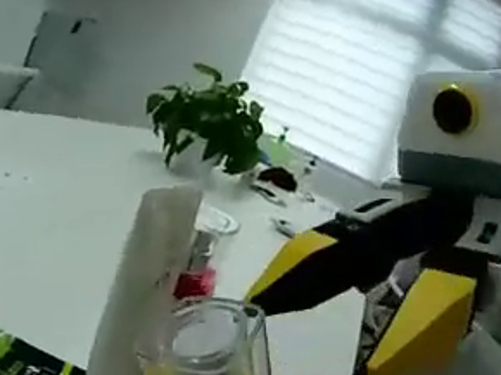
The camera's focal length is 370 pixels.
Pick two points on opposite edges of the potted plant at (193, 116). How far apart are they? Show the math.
Actual span ≈ 35.2 cm
Edges: (148, 113), (260, 121)
Span in the image = √((260 - 148)² + (121 - 113)²) = 112 px
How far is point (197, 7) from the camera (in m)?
2.57
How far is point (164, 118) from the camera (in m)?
1.08
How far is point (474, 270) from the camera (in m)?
0.11
